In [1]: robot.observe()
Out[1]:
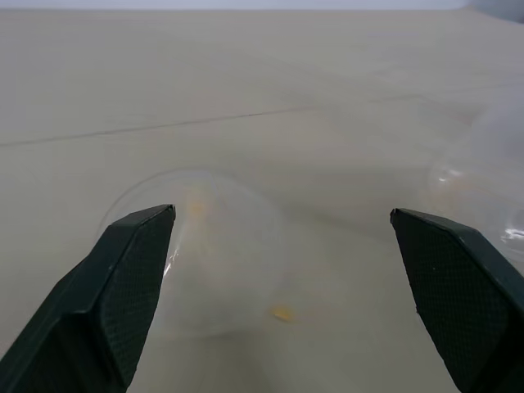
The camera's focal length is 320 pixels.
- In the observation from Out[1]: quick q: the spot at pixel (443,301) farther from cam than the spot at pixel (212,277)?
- no
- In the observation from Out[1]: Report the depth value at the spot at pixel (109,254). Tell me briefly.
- Roughly 6.5cm from the viewpoint.
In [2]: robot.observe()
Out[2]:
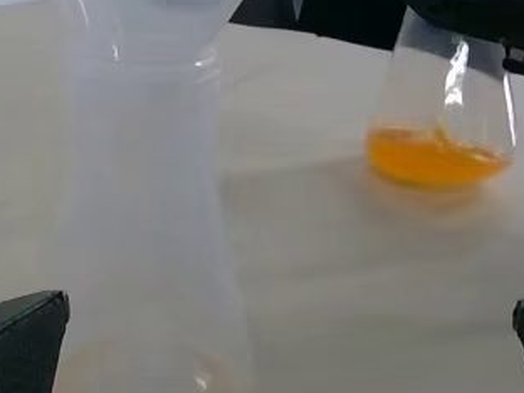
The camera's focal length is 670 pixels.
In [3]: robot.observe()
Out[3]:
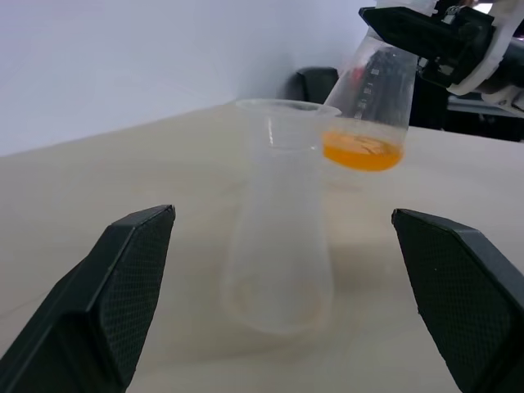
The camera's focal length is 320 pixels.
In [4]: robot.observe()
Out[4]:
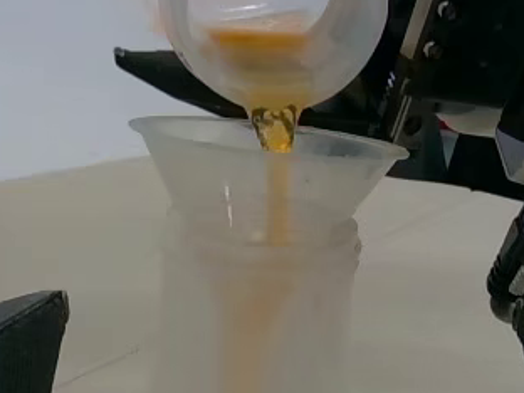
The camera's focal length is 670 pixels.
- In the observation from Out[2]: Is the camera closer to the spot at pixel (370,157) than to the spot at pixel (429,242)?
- no
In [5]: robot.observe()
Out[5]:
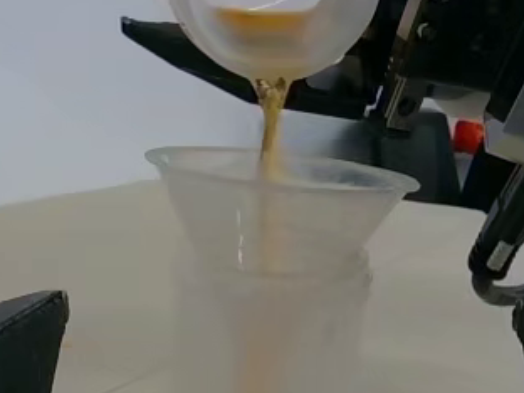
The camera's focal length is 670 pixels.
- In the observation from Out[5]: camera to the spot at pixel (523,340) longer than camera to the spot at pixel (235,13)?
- no
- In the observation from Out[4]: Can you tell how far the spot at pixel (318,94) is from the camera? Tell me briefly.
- Estimated at 16.4cm.
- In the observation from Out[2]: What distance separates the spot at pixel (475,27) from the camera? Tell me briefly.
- Looks like 34.6cm.
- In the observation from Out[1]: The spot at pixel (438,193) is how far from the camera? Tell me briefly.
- Around 21.1cm.
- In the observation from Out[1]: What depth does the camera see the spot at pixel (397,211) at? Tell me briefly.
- Estimated at 9.9cm.
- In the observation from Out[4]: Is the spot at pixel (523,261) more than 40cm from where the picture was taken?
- no
